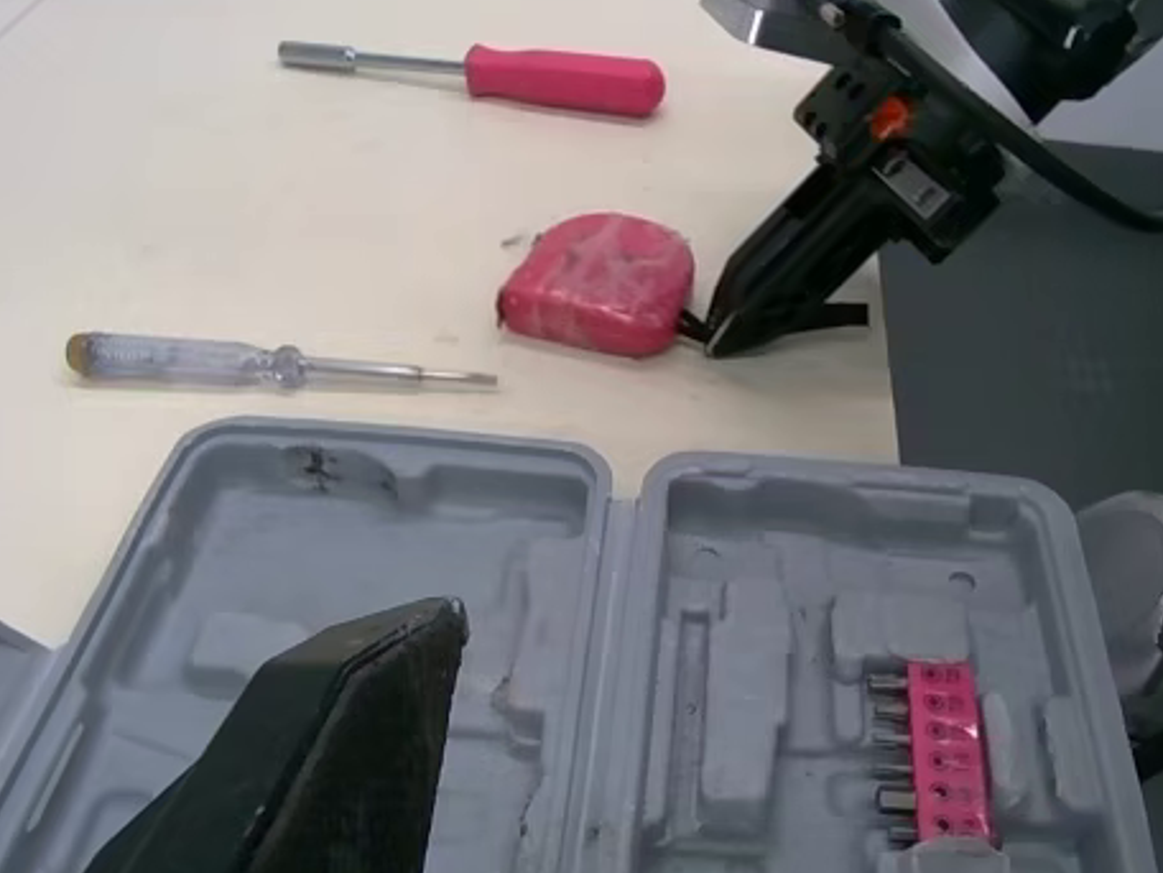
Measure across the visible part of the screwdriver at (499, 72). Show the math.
Real size ≈ 17.2 cm
Opposite edges: (279, 48), (664, 91)
Apparent size = √((664 - 279)² + (91 - 48)²) = 387 px
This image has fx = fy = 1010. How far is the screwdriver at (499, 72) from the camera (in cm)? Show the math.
Distance = focal length · real size / apparent size = 1010 · 17.2 / 387 = 44.9 cm
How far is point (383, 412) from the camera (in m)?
0.308
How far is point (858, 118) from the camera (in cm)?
27.7
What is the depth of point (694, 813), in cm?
21.7
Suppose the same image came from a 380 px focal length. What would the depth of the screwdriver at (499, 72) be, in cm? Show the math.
Distance = focal length · real size / apparent size = 380 · 17.2 / 387 = 16.9 cm
